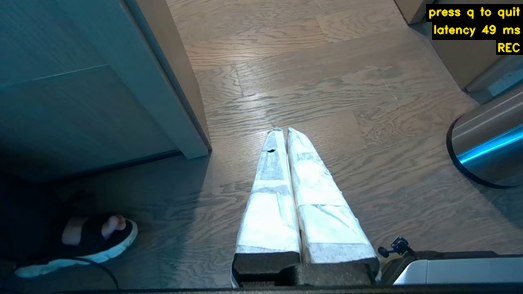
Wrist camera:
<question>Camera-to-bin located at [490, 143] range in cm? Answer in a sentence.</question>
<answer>I'd say 63.6 centimetres.</answer>
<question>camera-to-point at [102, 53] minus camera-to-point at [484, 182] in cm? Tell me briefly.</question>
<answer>Looks like -36.0 centimetres.</answer>
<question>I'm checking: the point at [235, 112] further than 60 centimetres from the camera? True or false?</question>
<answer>True.</answer>
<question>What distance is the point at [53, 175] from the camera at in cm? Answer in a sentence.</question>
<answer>The camera is 69.4 centimetres from the point at [53, 175].</answer>
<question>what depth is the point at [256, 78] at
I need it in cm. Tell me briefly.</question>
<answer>86.8 centimetres or so.</answer>
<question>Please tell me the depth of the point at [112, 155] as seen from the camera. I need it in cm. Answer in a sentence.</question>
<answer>It's roughly 65.6 centimetres from the lens.</answer>
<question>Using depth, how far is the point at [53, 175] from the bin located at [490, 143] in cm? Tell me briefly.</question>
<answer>About 111.3 centimetres, straight-line.</answer>
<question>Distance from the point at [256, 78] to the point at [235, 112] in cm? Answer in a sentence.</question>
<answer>It comes to 14.4 centimetres.</answer>
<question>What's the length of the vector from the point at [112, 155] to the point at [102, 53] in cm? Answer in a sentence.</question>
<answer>It's about 37.7 centimetres.</answer>
